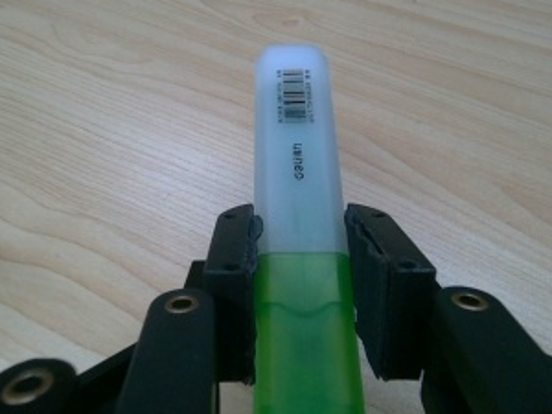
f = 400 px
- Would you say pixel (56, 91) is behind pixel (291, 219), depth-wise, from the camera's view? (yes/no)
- yes
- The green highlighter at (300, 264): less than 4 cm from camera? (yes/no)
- no
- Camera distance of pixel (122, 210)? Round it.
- ~17 cm
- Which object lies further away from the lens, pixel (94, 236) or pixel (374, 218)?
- pixel (94, 236)
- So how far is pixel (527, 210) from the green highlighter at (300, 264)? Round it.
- ~13 cm
